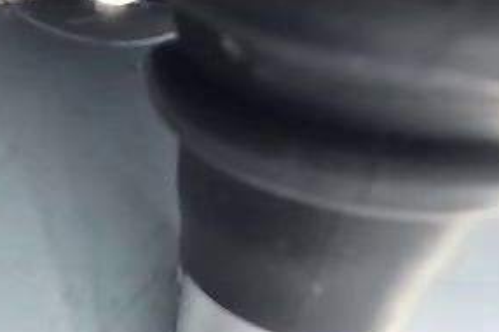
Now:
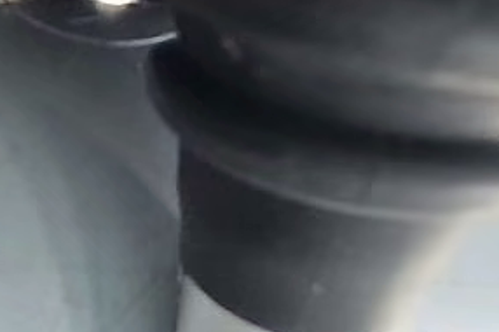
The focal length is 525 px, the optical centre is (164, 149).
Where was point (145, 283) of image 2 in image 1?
moved
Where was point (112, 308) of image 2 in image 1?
moved
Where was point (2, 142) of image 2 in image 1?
moved
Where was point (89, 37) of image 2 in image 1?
on the gripper
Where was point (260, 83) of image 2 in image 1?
on the gripper
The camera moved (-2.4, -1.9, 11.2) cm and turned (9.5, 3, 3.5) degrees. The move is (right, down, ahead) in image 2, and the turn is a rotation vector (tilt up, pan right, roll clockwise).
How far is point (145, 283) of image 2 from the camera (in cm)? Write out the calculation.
In image 1: it moved, so can't triangulate
Depth: about 8.2 cm
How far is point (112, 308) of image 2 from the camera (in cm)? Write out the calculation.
In image 1: it moved, so can't triangulate
Depth: about 8.3 cm
